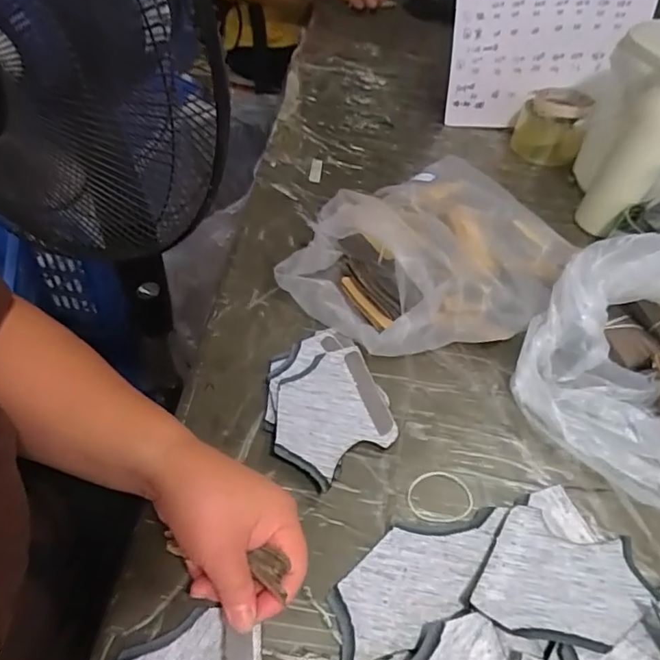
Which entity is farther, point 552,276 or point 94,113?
point 552,276

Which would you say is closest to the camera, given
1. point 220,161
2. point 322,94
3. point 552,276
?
point 220,161

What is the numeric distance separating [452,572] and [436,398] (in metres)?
0.160

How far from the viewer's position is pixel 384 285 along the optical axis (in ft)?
1.880

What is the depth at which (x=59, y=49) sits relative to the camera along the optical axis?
424 mm

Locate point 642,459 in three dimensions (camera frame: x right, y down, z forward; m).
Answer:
(0.273, 0.113, 0.467)

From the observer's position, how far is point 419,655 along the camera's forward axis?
342 mm

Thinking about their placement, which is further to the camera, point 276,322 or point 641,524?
point 276,322

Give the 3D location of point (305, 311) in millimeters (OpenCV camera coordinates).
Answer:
(-25, -18, 538)

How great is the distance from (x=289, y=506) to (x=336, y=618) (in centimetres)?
8.9

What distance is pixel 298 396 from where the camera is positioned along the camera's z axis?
0.472m

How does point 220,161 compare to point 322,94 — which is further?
point 322,94

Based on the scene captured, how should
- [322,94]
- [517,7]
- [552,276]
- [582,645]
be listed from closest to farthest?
[582,645] < [552,276] < [517,7] < [322,94]

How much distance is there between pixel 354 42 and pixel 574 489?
3.025 ft

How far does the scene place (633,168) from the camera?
679 millimetres

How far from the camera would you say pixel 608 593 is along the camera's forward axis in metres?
0.381

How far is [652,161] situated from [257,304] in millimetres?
506

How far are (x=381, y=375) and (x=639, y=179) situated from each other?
44.1 centimetres

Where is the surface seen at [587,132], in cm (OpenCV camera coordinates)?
(36.6, -28.1, 76.6)

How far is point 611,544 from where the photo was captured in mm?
417

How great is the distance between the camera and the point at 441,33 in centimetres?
115.0

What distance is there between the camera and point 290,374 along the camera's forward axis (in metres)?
0.485

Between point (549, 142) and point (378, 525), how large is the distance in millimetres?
669
